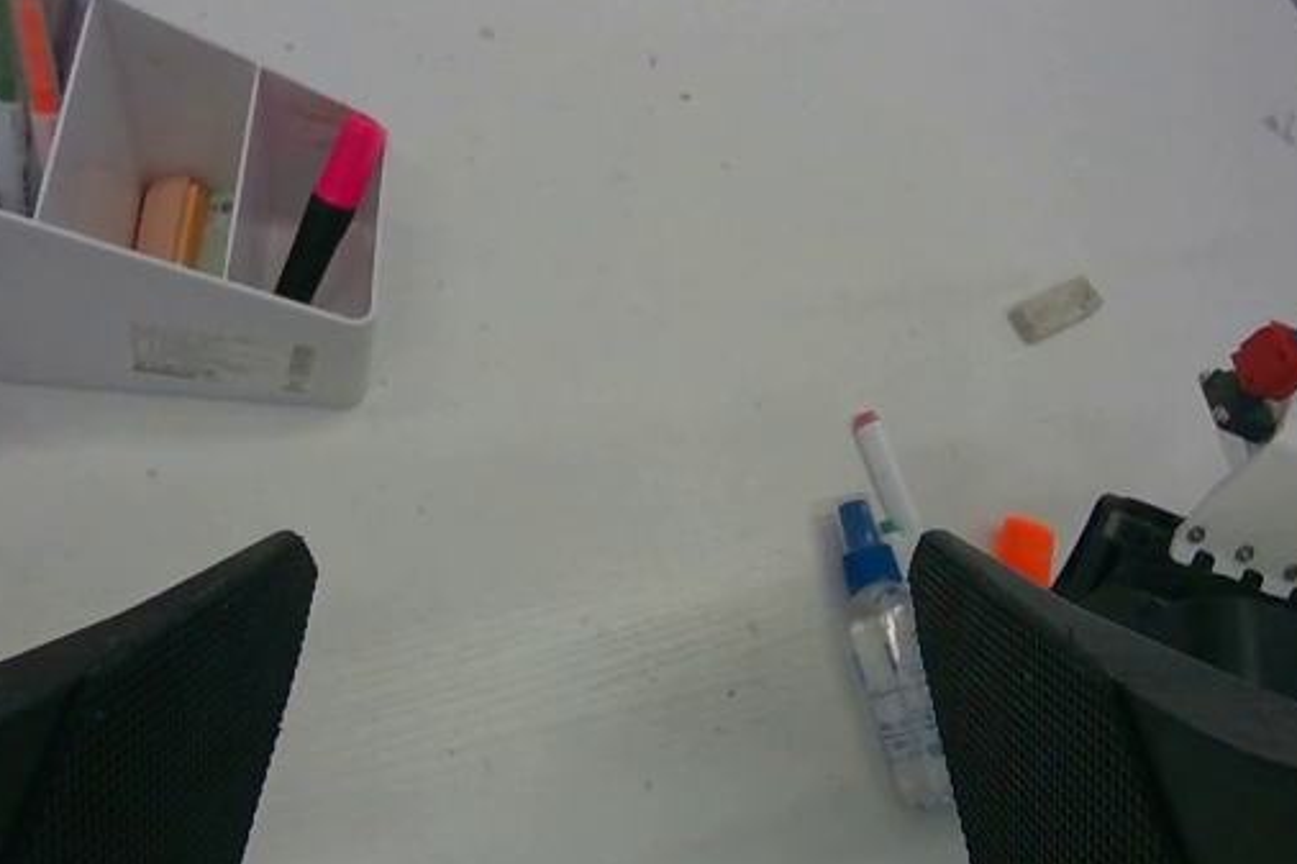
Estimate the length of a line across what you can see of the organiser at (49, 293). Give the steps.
Physical span ≈ 13.9 cm
Opposite edges: (30, 380), (188, 35)
Span in the image = √((188 - 30)² + (380 - 35)²) = 379 px
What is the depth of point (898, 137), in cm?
56.6
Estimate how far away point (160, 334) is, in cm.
34.6
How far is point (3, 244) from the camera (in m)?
0.29
